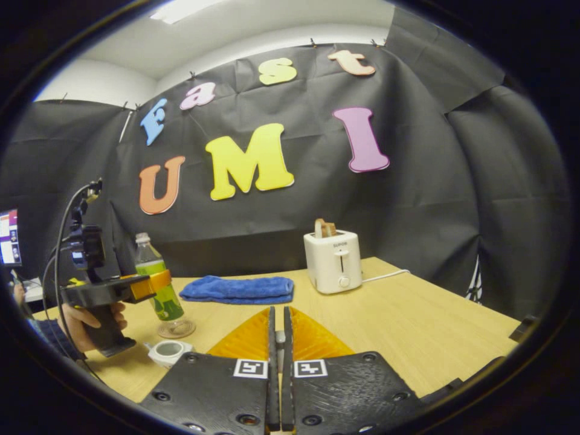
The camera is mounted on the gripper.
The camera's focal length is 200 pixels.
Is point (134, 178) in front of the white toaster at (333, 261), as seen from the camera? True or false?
False
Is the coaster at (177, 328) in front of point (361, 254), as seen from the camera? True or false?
True
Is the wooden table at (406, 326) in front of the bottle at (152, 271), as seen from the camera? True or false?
True
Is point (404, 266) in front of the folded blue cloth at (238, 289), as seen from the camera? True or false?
False
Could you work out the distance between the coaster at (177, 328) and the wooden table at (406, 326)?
Roughly 45.2 centimetres
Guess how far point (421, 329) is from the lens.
Roughly 20.7 centimetres
